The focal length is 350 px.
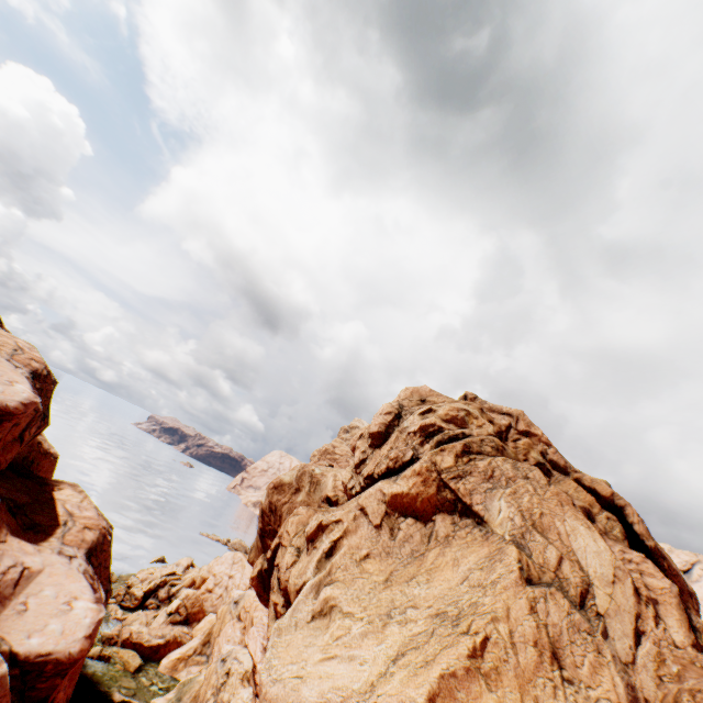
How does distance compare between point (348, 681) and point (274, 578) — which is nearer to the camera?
point (348, 681)

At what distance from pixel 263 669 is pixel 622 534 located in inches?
1097

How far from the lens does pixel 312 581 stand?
20203 millimetres

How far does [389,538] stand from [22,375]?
99.8ft

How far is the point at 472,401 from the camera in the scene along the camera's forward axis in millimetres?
35500

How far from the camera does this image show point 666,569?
27.6 meters

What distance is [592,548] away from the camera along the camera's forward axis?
22.4m

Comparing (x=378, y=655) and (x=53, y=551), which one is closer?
(x=378, y=655)

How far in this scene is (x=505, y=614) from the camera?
17469mm

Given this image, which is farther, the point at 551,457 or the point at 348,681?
the point at 551,457

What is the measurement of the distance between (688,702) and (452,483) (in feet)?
46.3

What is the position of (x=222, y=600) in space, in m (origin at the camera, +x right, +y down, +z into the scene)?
(-17.44, 33.62, 47.50)

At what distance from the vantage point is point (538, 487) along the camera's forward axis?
82.4ft

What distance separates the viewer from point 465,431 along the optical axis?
2816cm

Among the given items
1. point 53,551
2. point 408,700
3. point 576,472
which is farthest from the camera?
point 576,472

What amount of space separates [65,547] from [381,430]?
23.5 metres

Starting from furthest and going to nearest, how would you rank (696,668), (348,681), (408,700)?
1. (696,668)
2. (348,681)
3. (408,700)

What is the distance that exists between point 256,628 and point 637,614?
27030 millimetres

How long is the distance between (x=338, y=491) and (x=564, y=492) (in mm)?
19753

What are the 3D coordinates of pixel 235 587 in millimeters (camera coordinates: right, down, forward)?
(-15722, 31966, 47688)

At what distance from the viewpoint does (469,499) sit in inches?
926

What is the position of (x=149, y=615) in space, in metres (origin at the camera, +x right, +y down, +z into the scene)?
(-25.09, 32.88, 43.75)

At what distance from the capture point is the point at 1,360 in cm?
2702
